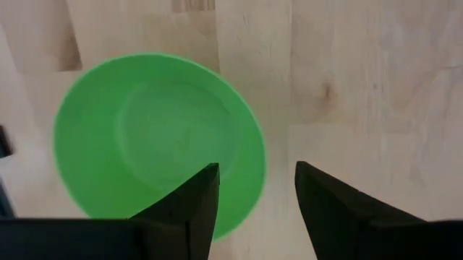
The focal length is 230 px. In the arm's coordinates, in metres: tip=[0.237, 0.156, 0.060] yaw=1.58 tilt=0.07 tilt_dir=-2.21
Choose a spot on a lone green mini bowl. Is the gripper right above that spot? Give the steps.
Lone green mini bowl: at (157, 141)
Spot straight below the gripper: (255, 140)
Gap right in the image ≈ -0.068 m
Gap up in the image ≈ -0.007 m
Image right, in the arm's axes = (cos(yaw), sin(yaw)) = (cos(1.58), sin(1.58)) = (-0.009, 1.000)
Image up, in the arm's axes = (-sin(yaw), cos(yaw)) = (-1.000, -0.009)
Move = gap right × image right + gap up × image up = -0.068 × (-0.009, 1.000) + (-0.007) × (-1.000, -0.009) = (0.008, -0.068) m
New position = tip + move = (0.237, 0.156) + (0.008, -0.068) = (0.245, 0.088) m
Distance to move = √(0.008² + (-0.068)²) = 0.068 m
Lined up (within 0.02 m)? 0.068 ≥ 0.02, so no
